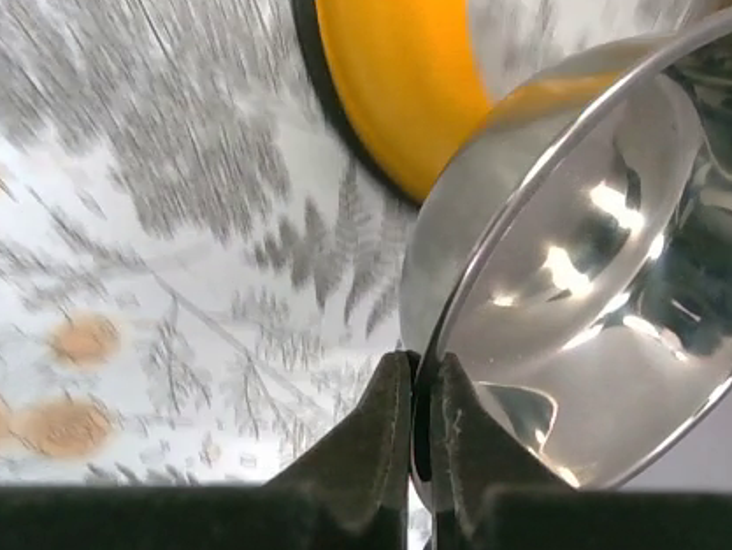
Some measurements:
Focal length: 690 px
Question: How far away does the steel bowl at (659, 252) sit from the point where this was shot in mm? Digits only.
Answer: 202

Question: Need the closer of the point at (690, 18) and the point at (129, 197) to the camera.
Answer: point at (129, 197)

Question: depth from camera for the point at (260, 208)
Report lengths in mm. Digits only.
Answer: 257

Question: For this image, determine the depth of the point at (50, 250). Report lengths in mm. Digits only.
Answer: 240

Question: Please report the distance between the lens and the point at (364, 25). Report lengths in mm. Digits only.
Answer: 217

Question: Work out how far the point at (532, 14) is from the camera's viewpoint. Report lengths in mm. Digits only.
Answer: 256

Question: how far is the steel bowl at (659, 252) from the point at (690, 18) in real life
Report lengths in mm. Digits only.
Answer: 135

